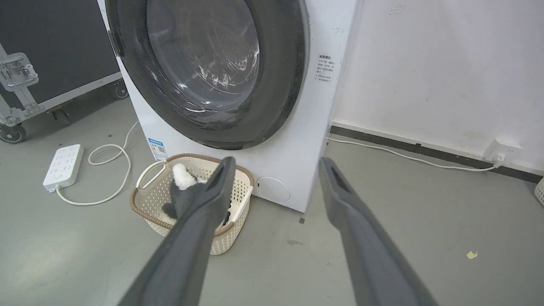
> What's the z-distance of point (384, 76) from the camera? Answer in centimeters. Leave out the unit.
82
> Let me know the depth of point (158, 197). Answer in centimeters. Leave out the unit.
63
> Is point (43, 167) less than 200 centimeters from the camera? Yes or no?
yes
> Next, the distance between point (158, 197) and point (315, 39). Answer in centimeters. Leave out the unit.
60
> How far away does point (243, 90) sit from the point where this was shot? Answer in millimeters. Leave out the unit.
513
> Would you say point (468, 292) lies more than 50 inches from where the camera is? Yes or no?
no
